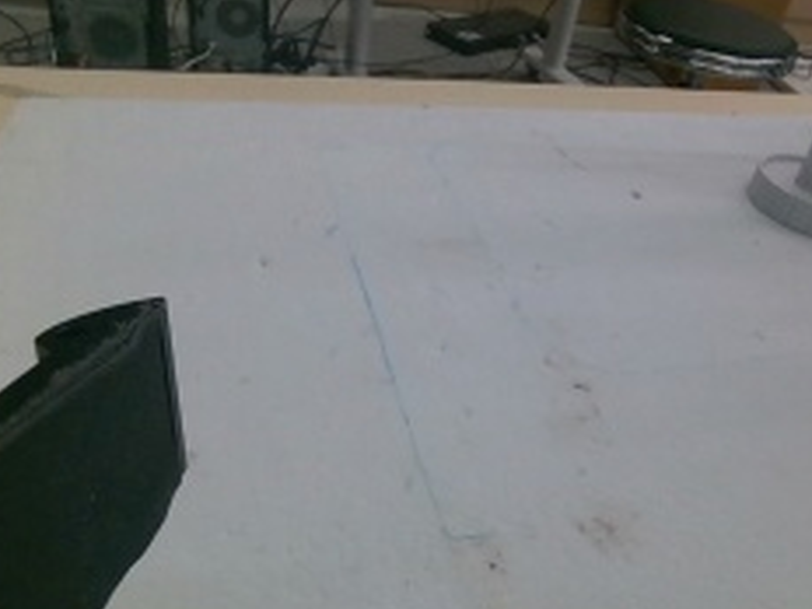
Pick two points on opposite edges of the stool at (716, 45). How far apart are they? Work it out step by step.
Actual span ≈ 30.4 cm
Endpoints: (620, 17), (791, 68)
Span in pixels = √((791 − 620)² + (68 − 17)²) = 178 px
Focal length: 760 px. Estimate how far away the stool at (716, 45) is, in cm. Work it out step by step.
Distance from the camera = focal length × actual span / span in pixels = 760 × 30.4 / 178 = 129.8 cm
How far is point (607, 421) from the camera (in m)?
0.24
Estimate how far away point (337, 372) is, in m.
0.24
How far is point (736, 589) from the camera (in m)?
0.20
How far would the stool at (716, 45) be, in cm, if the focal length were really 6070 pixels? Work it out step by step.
Distance from the camera = focal length × actual span / span in pixels = 6070 × 30.4 / 178 = 1036.7 cm
